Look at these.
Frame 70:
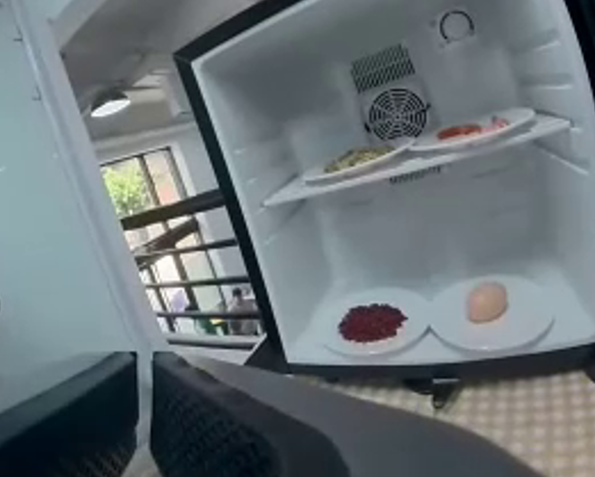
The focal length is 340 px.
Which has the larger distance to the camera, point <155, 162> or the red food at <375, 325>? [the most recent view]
Point <155, 162> sits farther back.
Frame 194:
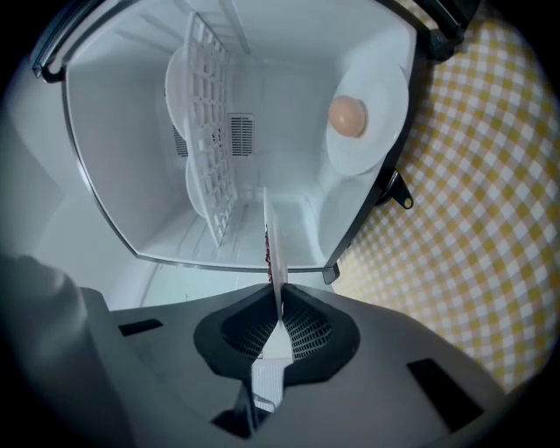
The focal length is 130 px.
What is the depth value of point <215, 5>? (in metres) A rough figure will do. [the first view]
Maybe 3.9 m.
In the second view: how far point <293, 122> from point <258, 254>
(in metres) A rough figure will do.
About 0.3 m, straight-line.
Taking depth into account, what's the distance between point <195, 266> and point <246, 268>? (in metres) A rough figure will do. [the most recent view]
Straight line: 0.1 m.
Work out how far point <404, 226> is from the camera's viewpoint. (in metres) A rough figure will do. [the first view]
Roughly 0.6 m.
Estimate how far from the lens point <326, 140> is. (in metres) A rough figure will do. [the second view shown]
That's 0.2 m.
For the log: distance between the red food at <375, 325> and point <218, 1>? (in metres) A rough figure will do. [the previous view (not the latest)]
About 4.7 m apart.
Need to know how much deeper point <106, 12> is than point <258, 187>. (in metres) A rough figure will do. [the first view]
It's 2.6 m farther away.
